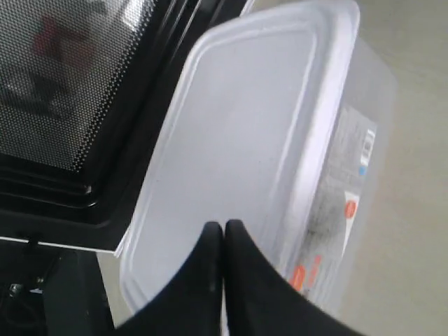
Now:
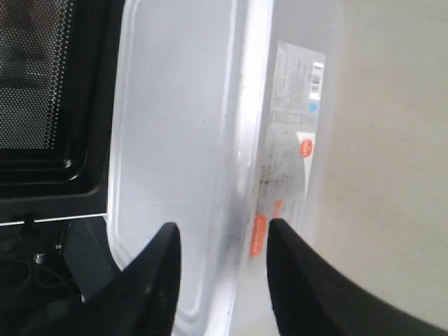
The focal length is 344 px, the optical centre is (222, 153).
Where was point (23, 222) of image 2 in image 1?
[27, 241]
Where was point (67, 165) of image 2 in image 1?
[87, 191]
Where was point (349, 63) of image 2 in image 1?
[396, 139]
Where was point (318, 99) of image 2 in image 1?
[366, 164]
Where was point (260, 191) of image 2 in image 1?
[305, 241]
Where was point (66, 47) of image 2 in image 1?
[119, 83]
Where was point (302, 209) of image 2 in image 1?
[336, 271]
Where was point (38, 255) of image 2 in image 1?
[16, 285]
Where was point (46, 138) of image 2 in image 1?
[75, 160]
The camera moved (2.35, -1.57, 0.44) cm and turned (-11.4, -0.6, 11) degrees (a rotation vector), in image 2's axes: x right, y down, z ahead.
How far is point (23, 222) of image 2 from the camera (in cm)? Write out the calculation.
In image 1: (27, 241)
Lens distortion: small
With the camera's turn undone = (27, 241) rotated by (11.4, 0.6, -11) degrees = (52, 204)
Parallax in x = 52 − 23 = 29 px
Pixels from centre = 52 − 222 = -170 px
Depth = (focal length × move right − pixels from centre × move ahead) ÷ parallax = (344 × 2.35 − (-170) × 0.44) ÷ 29 = (808.4 − (-74.8)) ÷ 29 = 883.2 ÷ 29 = 30.5 cm
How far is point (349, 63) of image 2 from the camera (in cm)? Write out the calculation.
In image 1: (396, 139)
Lens distortion: small
With the camera's turn undone = (396, 139) rotated by (11.4, 0.6, -11) degrees = (394, 34)
Parallax in x = 394 − 349 = 45 px
Pixels from centre = 394 − 222 = 172 px
Depth = (focal length × move right − pixels from centre × move ahead) ÷ parallax = (344 × 2.35 − 172 × 0.44) ÷ 45 = (808.4 − 75.68) ÷ 45 = 732.72 ÷ 45 = 16.3 cm
